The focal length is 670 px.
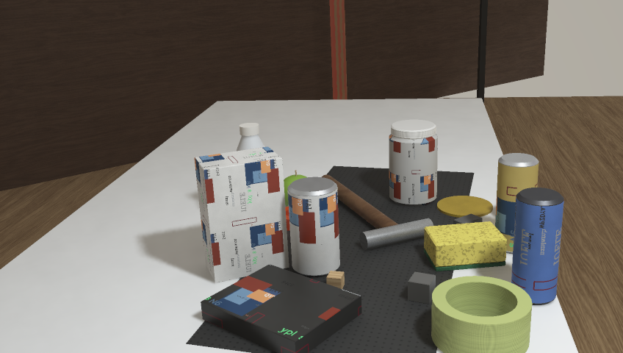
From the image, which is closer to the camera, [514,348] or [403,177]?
[514,348]

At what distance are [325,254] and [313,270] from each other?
0.091 feet

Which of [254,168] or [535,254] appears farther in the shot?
[254,168]

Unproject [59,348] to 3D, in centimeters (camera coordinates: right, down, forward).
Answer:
(-28.6, 19.6, 76.2)

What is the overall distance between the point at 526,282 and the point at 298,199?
11.65 inches

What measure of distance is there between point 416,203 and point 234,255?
1.178 ft

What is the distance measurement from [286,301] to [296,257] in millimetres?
115

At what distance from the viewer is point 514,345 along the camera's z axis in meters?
0.69

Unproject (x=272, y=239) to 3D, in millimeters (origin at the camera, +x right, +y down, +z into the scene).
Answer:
(-53, 85, 905)

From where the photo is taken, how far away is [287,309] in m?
0.77

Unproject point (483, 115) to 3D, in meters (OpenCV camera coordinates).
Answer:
(0.430, -0.152, 1.678)

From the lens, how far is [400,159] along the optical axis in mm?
1099

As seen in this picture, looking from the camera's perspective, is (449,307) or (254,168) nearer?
(449,307)

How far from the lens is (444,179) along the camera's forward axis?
1240mm

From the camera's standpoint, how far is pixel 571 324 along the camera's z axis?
2164mm

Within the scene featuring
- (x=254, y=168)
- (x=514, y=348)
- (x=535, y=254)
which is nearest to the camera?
(x=514, y=348)

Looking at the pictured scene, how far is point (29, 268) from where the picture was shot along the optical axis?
0.96 m

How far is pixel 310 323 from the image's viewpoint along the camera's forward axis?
741mm

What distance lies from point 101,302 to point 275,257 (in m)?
0.23

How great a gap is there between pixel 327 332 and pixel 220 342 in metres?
0.12

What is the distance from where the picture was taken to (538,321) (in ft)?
2.52

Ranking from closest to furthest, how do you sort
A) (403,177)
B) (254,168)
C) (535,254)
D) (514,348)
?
(514,348)
(535,254)
(254,168)
(403,177)

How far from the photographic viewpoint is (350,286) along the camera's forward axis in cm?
86.9
